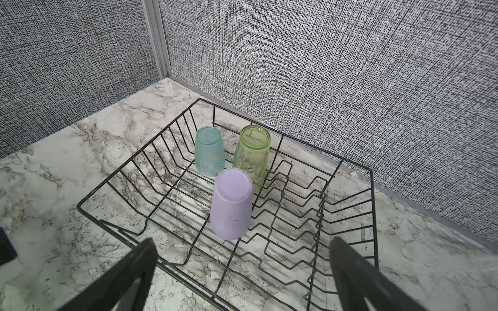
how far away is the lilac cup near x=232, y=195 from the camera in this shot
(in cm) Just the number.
26.2
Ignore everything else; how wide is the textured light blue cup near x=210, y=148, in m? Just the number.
0.066
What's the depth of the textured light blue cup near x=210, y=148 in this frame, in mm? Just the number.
373
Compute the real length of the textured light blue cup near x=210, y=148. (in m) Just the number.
0.119
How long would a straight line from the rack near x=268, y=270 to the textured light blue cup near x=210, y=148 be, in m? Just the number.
0.257
